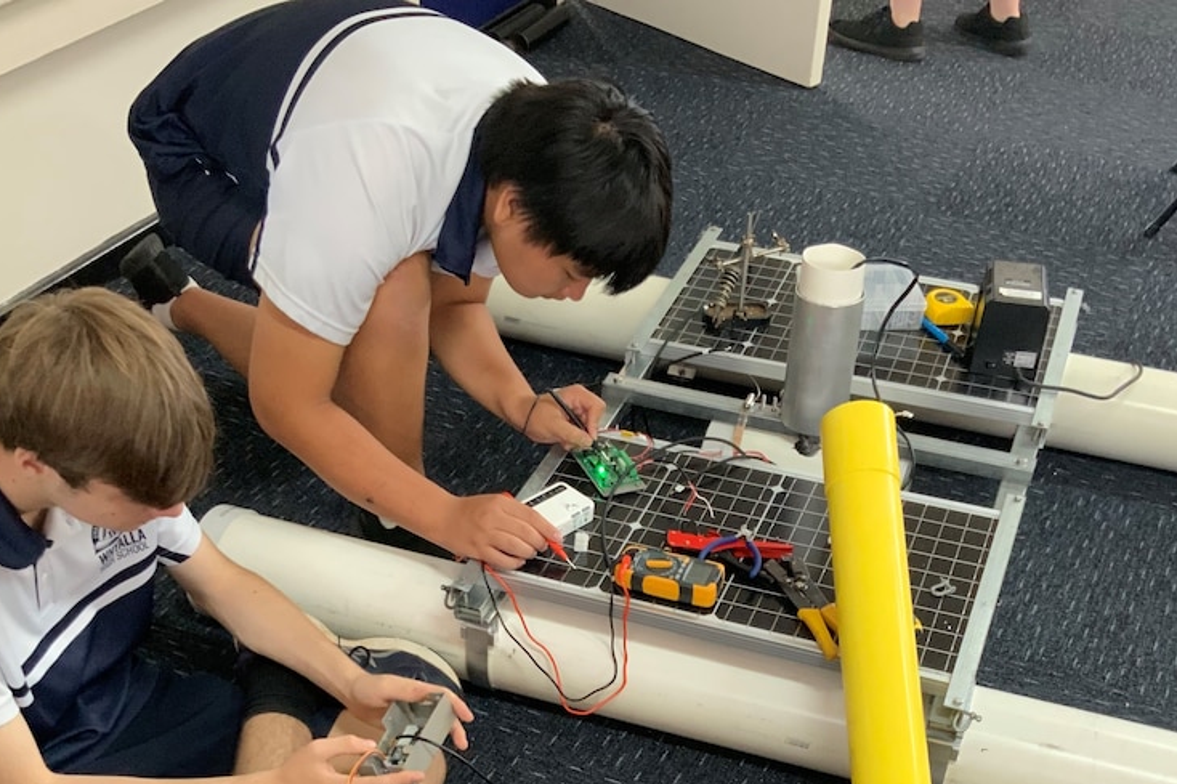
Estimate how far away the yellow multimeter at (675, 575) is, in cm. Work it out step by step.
Opposite edges: (616, 564), (721, 589)
Actual size across the line of sight ≈ 12.4 cm
Apparent size = √((721 − 616)² + (589 − 564)²) = 108 px
Focal length ≈ 1280 px
Distance = focal length × actual size / apparent size = 1280 × 12.4 / 108 = 147.0 cm
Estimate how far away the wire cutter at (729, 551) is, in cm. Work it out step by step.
Opposite edges: (666, 535), (792, 557)
Actual size across the line of sight ≈ 15.4 cm
Apparent size = √((792 − 666)² + (557 − 535)²) = 128 px
Distance = focal length × actual size / apparent size = 1280 × 15.4 / 128 = 154.0 cm
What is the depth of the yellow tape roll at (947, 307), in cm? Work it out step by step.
Opposite edges: (925, 307), (975, 307)
Actual size across the line of sight ≈ 7.6 cm
Apparent size = 975 − 925 = 50 px
Distance = focal length × actual size / apparent size = 1280 × 7.6 / 50 = 194.6 cm
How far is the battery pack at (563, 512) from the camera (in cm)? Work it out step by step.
Opposite edges: (543, 488), (585, 526)
Actual size across the line of sight ≈ 7.0 cm
Apparent size = √((585 − 543)² + (526 − 488)²) = 57 px
Distance = focal length × actual size / apparent size = 1280 × 7.0 / 57 = 157.2 cm
